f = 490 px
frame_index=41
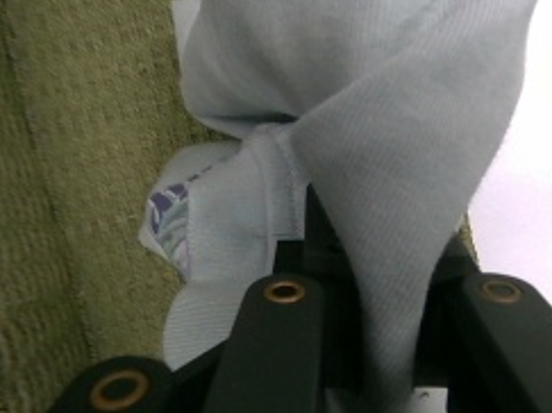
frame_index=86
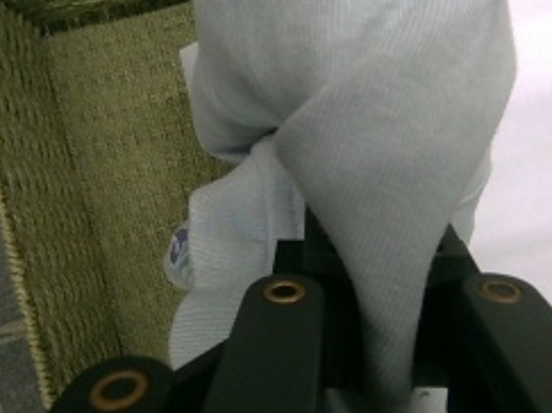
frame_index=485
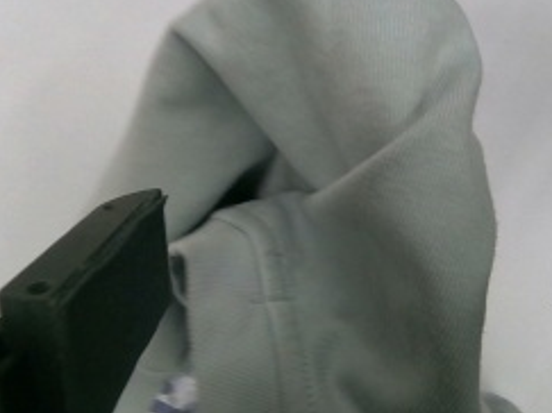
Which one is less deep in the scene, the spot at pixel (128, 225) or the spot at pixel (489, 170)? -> spot at pixel (128, 225)
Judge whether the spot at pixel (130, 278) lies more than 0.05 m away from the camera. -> yes
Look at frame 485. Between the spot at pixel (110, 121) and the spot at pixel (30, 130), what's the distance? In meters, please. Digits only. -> 0.041
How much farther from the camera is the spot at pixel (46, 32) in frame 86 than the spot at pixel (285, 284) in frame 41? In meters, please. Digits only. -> 0.326
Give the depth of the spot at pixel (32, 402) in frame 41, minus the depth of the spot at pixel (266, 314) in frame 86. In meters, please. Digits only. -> 0.213
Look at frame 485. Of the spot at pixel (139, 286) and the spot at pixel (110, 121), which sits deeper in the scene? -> spot at pixel (110, 121)
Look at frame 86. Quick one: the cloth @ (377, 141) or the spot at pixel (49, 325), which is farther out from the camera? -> spot at pixel (49, 325)
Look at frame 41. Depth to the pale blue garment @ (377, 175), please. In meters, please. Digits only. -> 0.079
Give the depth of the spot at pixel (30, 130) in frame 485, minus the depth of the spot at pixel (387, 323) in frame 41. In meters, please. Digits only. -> 0.186
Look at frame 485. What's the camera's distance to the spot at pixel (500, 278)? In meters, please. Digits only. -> 0.259
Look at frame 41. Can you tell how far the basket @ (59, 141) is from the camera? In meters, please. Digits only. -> 0.363
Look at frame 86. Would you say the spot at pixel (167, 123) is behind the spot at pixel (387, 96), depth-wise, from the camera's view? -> yes
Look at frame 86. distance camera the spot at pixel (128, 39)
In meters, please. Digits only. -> 0.403
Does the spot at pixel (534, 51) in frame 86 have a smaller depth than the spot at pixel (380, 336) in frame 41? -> no
